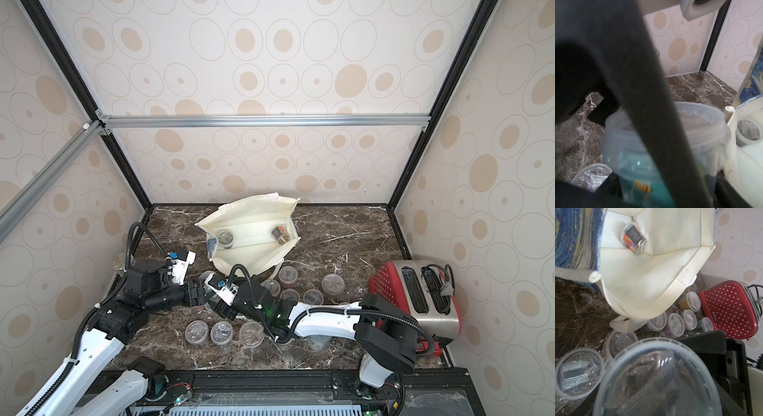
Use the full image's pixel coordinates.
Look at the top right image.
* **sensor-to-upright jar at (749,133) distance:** 30.7 cm
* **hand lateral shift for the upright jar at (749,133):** 22.3 cm right
